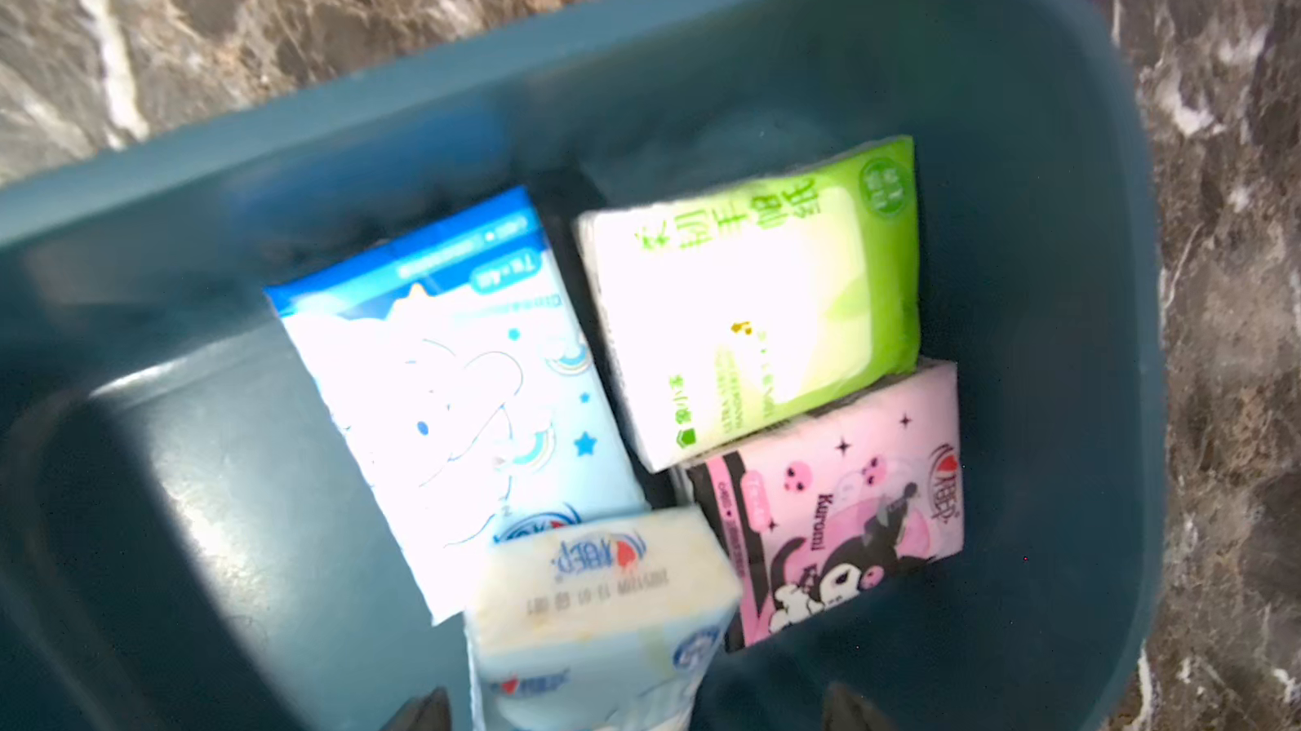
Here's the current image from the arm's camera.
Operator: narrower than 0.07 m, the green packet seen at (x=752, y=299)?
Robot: Yes.
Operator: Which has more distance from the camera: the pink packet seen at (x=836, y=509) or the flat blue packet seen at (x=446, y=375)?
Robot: The pink packet.
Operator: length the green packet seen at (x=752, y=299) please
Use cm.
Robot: 7.3 cm.
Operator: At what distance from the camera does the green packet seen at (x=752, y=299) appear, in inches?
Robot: 4.5 in.
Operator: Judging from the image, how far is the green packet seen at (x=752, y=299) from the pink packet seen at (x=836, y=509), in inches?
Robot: 2.0 in.
